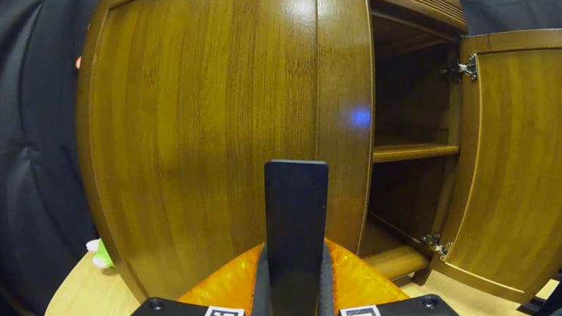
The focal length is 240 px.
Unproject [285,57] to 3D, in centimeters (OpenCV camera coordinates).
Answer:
(0.3, -8.2, 15.8)

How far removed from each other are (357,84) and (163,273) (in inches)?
11.88

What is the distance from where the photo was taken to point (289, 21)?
0.149m

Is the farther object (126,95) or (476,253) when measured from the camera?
(476,253)

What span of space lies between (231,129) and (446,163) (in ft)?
1.314

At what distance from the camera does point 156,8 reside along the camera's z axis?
15.8 centimetres

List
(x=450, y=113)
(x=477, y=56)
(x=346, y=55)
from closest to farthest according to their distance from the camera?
(x=346, y=55) < (x=477, y=56) < (x=450, y=113)

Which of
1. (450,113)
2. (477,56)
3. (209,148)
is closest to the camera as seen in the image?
(209,148)

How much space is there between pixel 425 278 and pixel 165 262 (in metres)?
0.566

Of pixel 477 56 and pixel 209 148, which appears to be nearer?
pixel 209 148

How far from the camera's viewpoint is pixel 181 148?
0.186m

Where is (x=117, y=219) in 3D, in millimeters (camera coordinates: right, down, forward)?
(-186, 84, 217)

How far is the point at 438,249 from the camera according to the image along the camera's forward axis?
390mm

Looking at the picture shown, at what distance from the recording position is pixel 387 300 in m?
0.072

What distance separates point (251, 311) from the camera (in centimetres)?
7.2

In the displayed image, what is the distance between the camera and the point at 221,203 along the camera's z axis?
19.3cm

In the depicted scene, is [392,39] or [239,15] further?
[392,39]

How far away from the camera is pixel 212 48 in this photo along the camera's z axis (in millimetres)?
162

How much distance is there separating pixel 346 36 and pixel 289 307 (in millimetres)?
200

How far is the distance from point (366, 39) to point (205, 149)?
0.498ft

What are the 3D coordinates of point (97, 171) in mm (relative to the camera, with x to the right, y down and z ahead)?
(-197, 22, 201)

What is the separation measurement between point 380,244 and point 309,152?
499 mm

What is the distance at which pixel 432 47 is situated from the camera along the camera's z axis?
0.348m
